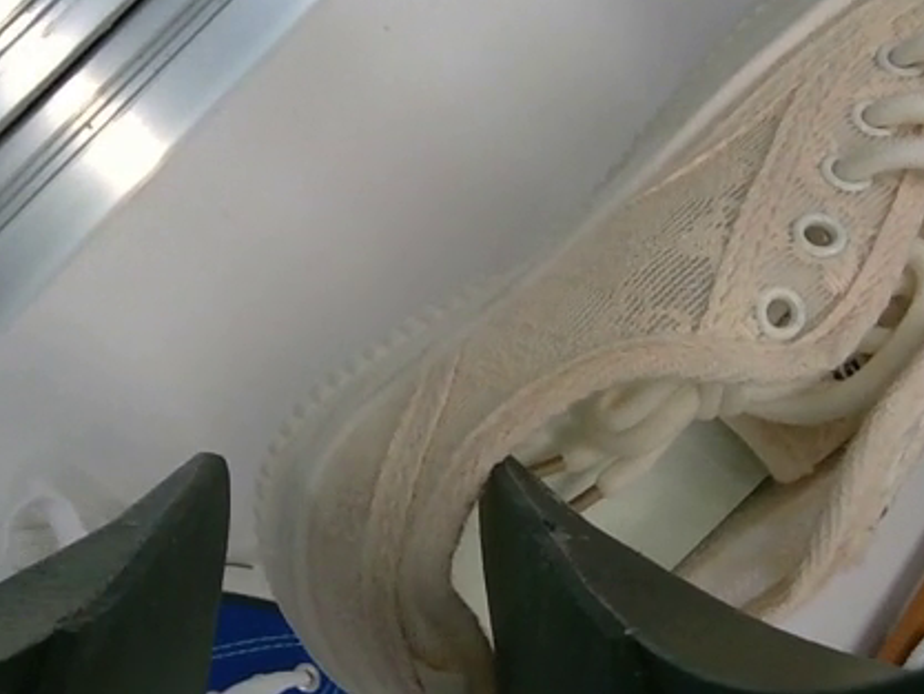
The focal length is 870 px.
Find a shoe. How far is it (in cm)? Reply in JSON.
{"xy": [838, 229], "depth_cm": 15.0}
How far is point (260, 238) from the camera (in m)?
0.291
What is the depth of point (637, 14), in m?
0.335
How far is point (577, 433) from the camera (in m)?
0.161
